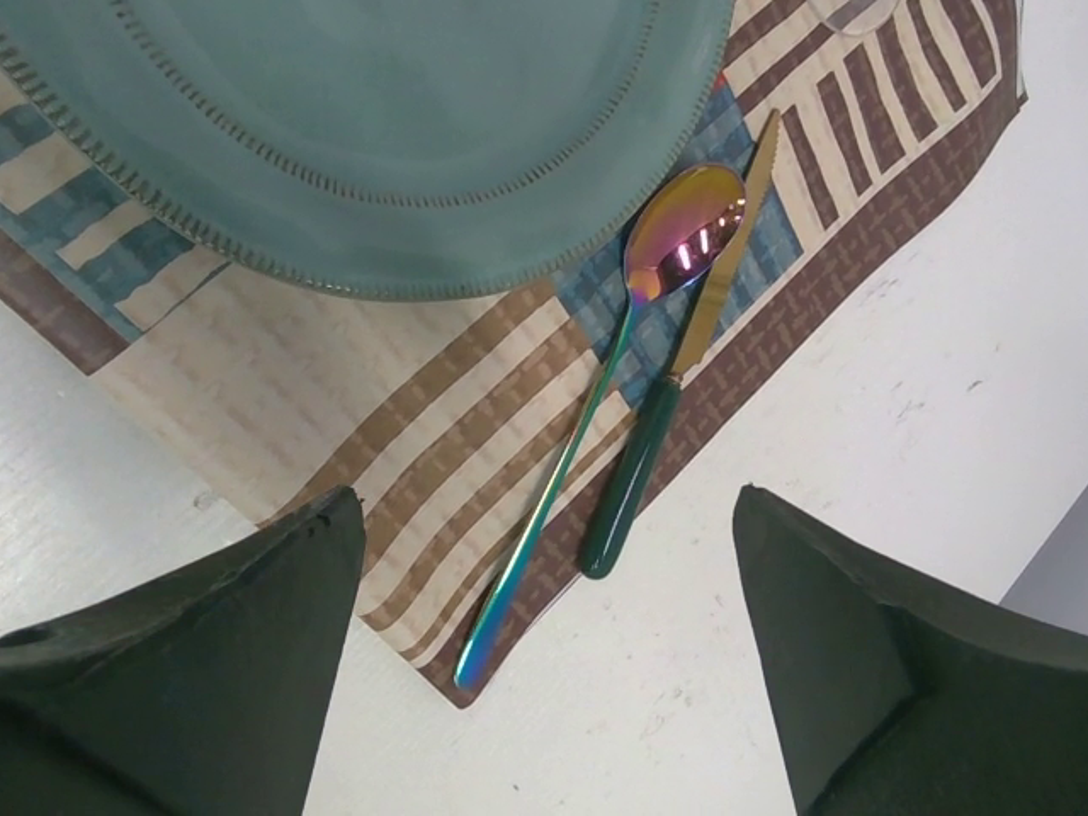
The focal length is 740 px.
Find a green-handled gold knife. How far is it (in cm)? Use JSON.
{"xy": [621, 497], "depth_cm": 28.6}
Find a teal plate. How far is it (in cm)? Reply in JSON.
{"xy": [407, 148], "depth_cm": 21.6}
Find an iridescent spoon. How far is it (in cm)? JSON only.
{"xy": [687, 225], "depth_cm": 25.8}
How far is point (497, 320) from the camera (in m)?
0.251
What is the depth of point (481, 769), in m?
0.292
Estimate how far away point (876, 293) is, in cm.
34.7
